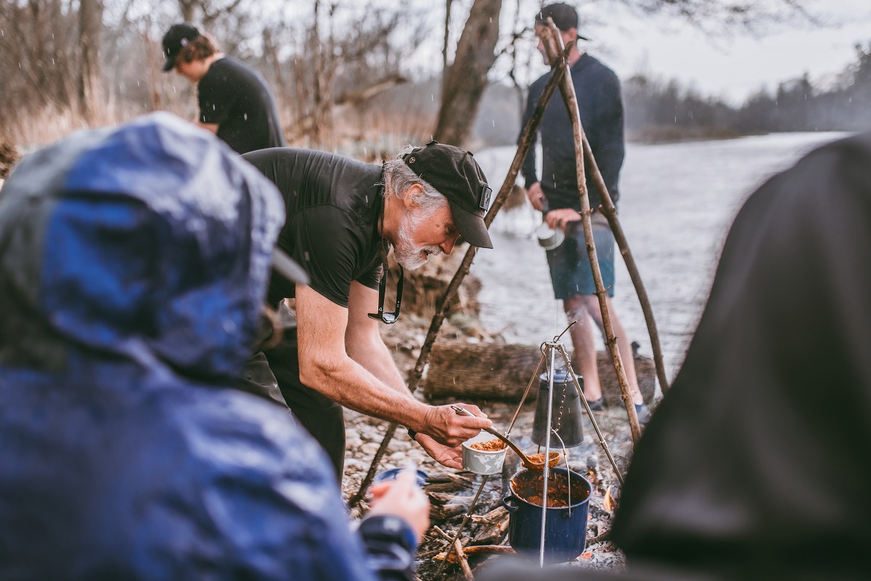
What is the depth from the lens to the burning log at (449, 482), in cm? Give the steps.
Edge pixels: (426, 481), (472, 482)
Real size parallel to the image plane ≈ 27.7 cm
Size in the image = √((472 − 426)² + (482 − 481)²) = 46 px
Focal length ≈ 610 px
Depth = focal length × real size / size in the image = 610 × 27.7 / 46 = 367.3 cm
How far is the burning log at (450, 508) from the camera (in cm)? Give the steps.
Edge pixels: (428, 493), (472, 497)
Real size parallel to the image plane ≈ 24.9 cm
Size in the image = √((472 − 428)² + (497 − 493)²) = 44 px
Depth = focal length × real size / size in the image = 610 × 24.9 / 44 = 345.2 cm
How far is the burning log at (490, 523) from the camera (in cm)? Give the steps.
Edge pixels: (500, 506), (487, 544)
Real size parallel to the image plane ≈ 20.9 cm
Size in the image = √((500 − 487)² + (544 − 506)²) = 40 px
Depth = focal length × real size / size in the image = 610 × 20.9 / 40 = 318.7 cm
